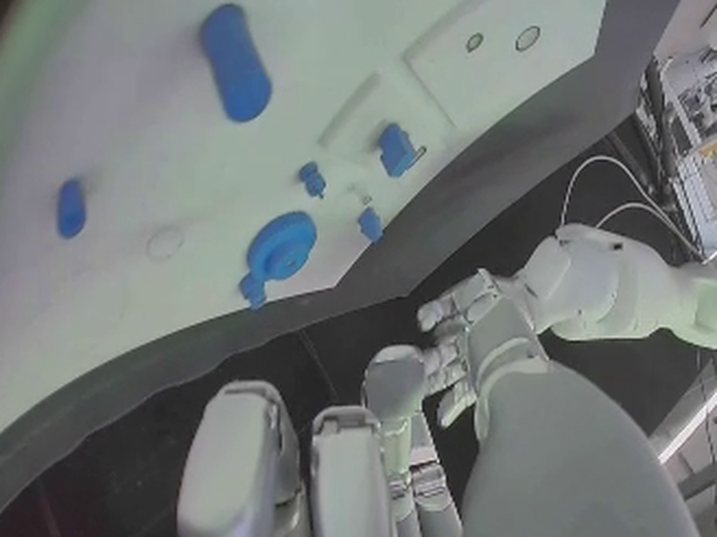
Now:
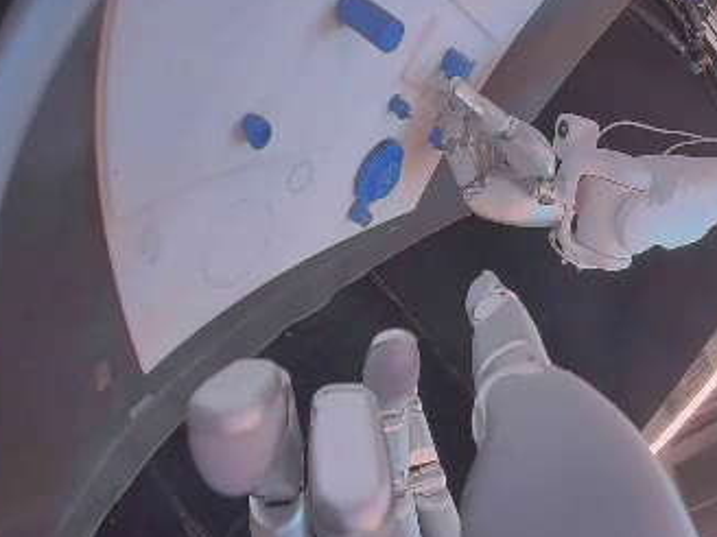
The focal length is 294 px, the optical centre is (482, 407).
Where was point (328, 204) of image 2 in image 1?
[209, 275]
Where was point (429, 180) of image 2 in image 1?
[356, 261]
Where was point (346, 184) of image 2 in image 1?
[234, 256]
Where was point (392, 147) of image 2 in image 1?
[302, 222]
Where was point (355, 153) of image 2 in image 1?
[247, 224]
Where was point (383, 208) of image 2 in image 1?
[287, 286]
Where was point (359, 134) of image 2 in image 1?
[253, 202]
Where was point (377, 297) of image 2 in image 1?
[290, 352]
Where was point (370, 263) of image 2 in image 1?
[271, 334]
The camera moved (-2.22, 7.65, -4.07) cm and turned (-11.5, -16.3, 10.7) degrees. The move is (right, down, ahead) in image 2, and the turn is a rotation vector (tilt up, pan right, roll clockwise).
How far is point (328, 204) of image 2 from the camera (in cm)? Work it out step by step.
Match in image 1: (209, 275)
Lens distortion: too large to triangulate
Depth by eye ≈ 22.7 cm
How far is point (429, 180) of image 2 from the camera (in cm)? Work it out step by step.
Match in image 1: (356, 261)
Lens distortion: too large to triangulate
Depth by eye ≈ 38.6 cm
